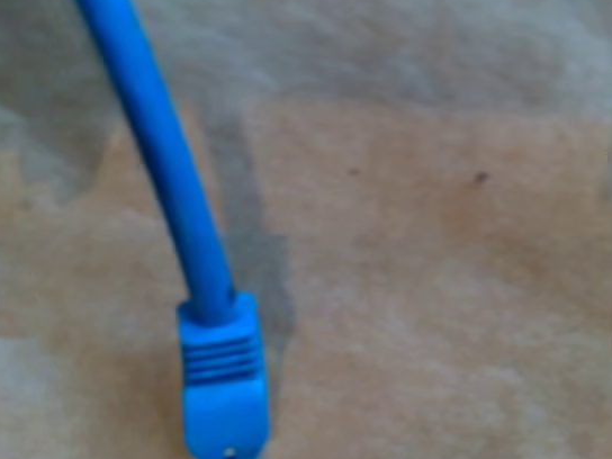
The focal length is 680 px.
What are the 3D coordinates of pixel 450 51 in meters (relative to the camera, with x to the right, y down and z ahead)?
(0.021, -0.026, 0.100)

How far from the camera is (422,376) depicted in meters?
0.120

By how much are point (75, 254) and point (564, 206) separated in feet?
0.259

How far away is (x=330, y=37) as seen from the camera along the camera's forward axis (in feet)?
0.326

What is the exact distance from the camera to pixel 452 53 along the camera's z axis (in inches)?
3.95

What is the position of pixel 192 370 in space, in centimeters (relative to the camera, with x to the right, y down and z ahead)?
(-1.7, 2.1, 10.2)

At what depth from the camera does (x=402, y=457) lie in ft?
0.394

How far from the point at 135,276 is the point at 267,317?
0.89 inches

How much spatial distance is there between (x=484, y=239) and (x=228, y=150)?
0.044 m

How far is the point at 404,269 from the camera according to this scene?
0.376 ft

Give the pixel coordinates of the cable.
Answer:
(153,145)

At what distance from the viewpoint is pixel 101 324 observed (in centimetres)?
11.6

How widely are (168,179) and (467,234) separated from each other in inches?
1.96

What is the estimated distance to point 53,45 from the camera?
0.098m

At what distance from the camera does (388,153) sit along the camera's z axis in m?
0.107
